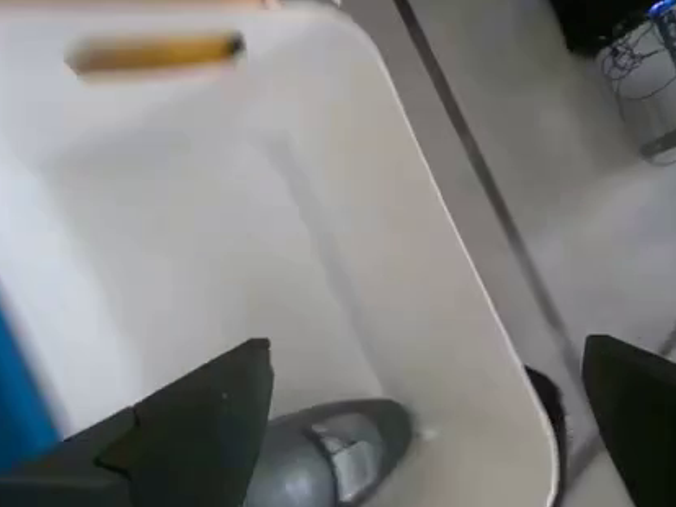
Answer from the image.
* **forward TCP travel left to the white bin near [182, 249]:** 0.106 metres.
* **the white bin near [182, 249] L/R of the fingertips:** Left.
